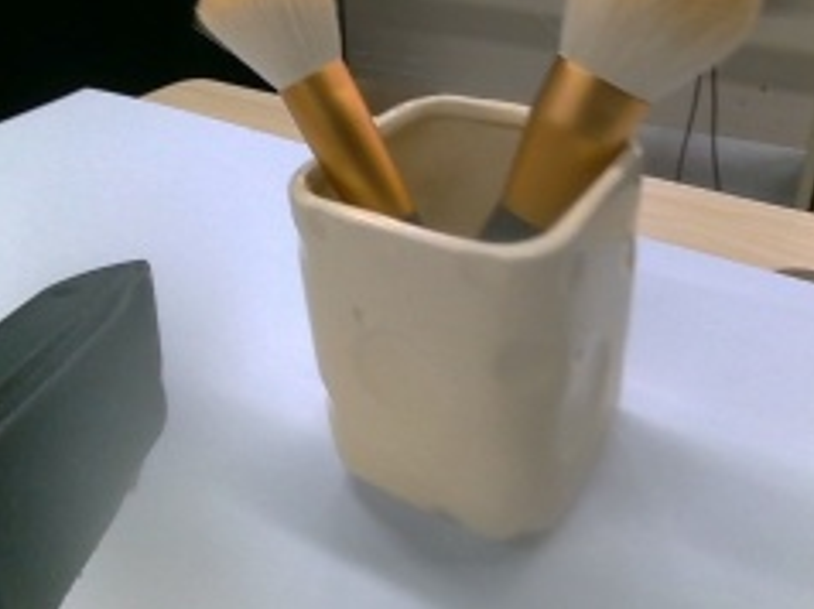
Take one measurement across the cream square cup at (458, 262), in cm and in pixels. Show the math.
True size ≈ 12.8 cm
Edge pixels: (433, 507), (476, 99)
Size in the image = √((476 − 433)² + (507 − 99)²) = 410 px
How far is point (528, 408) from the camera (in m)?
0.189
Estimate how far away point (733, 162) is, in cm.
148.1
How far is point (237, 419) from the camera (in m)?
0.275
